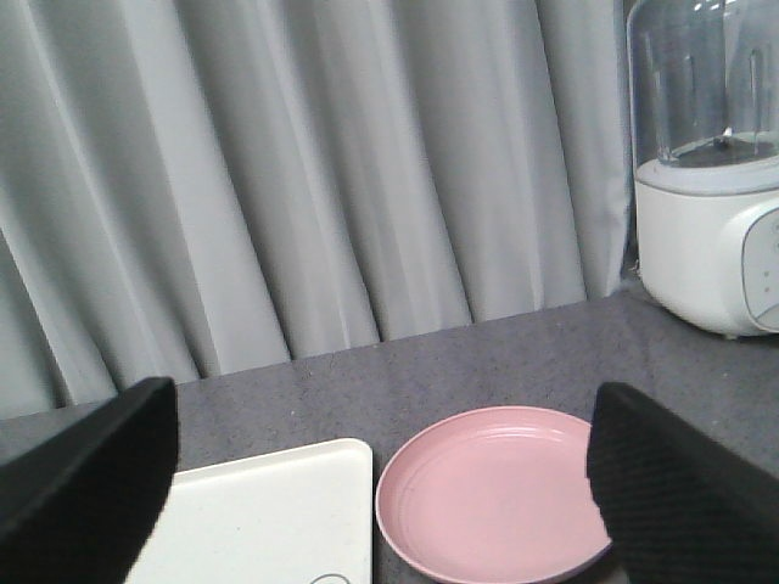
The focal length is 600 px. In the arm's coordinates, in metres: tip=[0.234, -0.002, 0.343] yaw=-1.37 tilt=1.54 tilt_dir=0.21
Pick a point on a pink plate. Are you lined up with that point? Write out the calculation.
Pink plate: pixel (485, 499)
Going straight down, the gripper lands: below the image
Gap right in the image: about 0.011 m
Gap up in the image: about 0.286 m
Image right, in the arm's axes = (cos(yaw), sin(yaw)) = (cos(-1.37), sin(-1.37)) = (0.199, -0.980)
Image up, in the arm's axes = (-sin(yaw), cos(yaw)) = (0.980, 0.199)
Move = gap right * image right + gap up * image up = 0.011 * (0.199, -0.980) + 0.286 * (0.980, 0.199) = (0.282, 0.046) m
Target = tip + move = (0.234, -0.002) + (0.282, 0.046) = (0.516, 0.044) m
Distance to move = sqrt(0.282^2 + 0.046^2) = 0.286 m
Lined up (within 0.02 m)? 0.286 >= 0.02, so no
